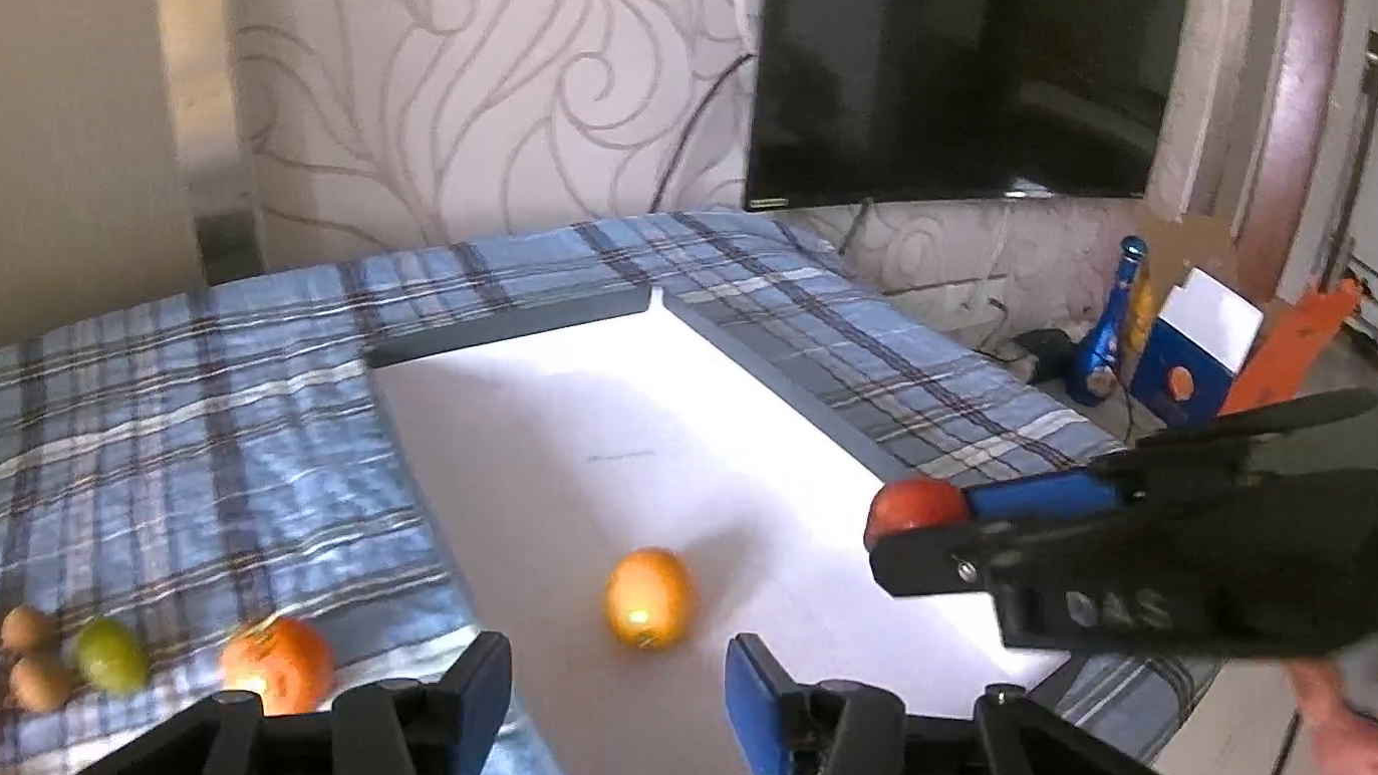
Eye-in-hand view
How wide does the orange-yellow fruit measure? 1.2 inches.
